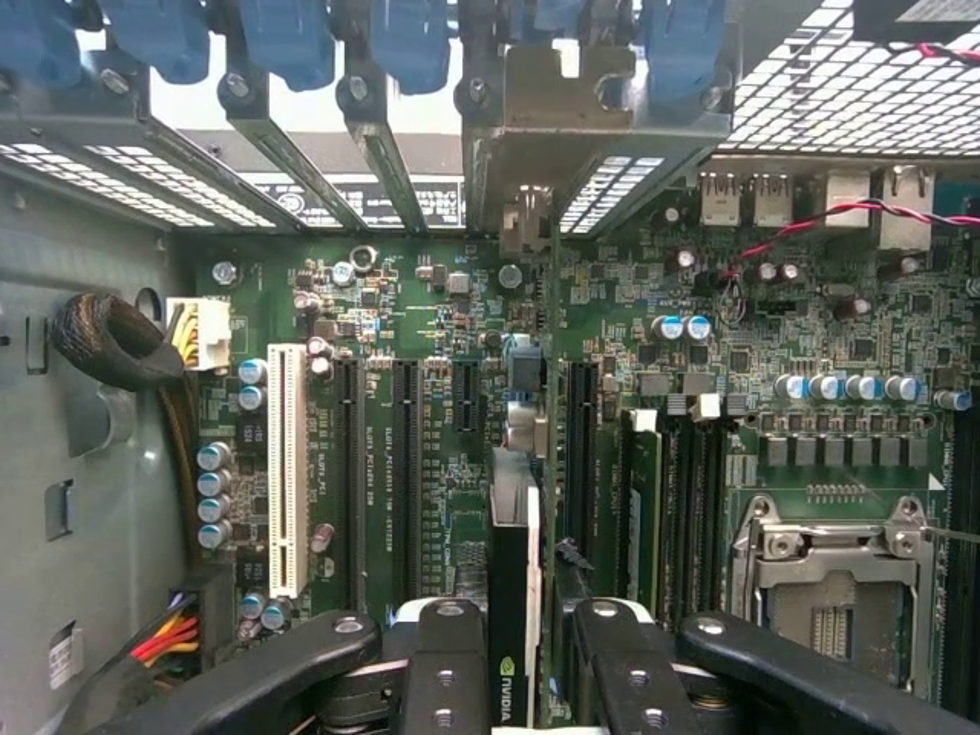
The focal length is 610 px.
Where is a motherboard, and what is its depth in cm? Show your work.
Position in the image: (732, 437)
Opposite edges: (198, 485), (952, 436)
Size in pixels = √((952 - 198)² + (485 - 436)²) = 756 px
Physical size ≈ 27.3 cm
Depth = focal length · physical size / size in pixels = 610 · 27.3 / 756 = 22.0 cm
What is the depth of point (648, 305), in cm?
21.5
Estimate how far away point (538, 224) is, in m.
0.160
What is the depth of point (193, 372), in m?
0.206
